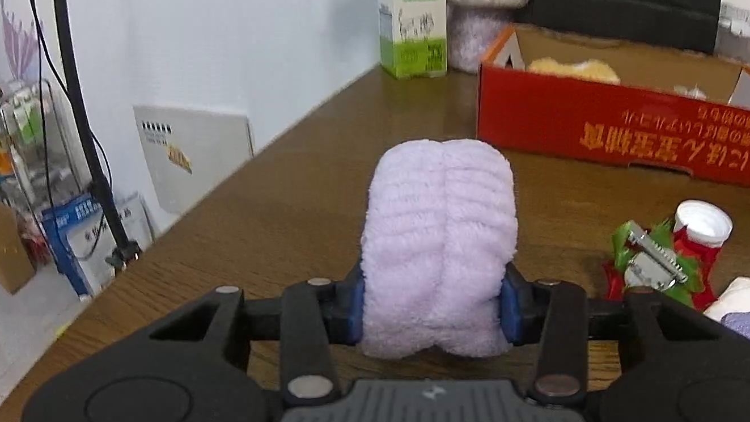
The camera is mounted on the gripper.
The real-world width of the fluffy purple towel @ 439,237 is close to 4.8 cm.
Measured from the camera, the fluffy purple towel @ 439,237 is 12.5 cm away.
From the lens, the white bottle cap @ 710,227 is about 22.4 cm away.
